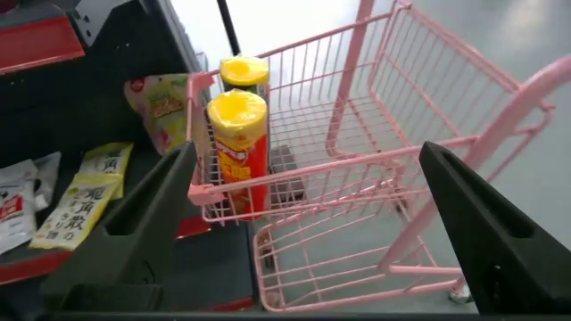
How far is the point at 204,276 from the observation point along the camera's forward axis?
0.934 metres

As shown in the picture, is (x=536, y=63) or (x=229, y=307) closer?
(x=229, y=307)

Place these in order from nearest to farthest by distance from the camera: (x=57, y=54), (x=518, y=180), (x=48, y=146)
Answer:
1. (x=57, y=54)
2. (x=48, y=146)
3. (x=518, y=180)

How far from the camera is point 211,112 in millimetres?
336

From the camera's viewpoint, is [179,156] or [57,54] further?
[57,54]

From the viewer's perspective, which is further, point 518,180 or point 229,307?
point 518,180

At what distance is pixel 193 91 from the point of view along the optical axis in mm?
563

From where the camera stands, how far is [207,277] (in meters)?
0.933

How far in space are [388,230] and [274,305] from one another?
1.589 ft

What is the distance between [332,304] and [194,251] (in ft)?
1.569

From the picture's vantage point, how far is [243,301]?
890 millimetres

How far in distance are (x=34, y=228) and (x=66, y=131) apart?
0.247 m

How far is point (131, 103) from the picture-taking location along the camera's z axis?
26.61 inches

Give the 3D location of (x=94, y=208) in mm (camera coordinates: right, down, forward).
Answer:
(-417, 102, 645)

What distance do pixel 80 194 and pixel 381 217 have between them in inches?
36.90

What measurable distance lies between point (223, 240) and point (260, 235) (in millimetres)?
129

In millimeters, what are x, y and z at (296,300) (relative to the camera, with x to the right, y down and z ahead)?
(40, 440, 934)

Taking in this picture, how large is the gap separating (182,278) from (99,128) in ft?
1.704

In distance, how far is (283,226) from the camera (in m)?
1.105

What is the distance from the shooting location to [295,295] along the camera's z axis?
3.126 feet

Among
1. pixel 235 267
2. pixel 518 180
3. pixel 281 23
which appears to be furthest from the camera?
pixel 281 23

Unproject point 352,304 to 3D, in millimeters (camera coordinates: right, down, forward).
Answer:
(201, 417, 856)

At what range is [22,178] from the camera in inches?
27.77
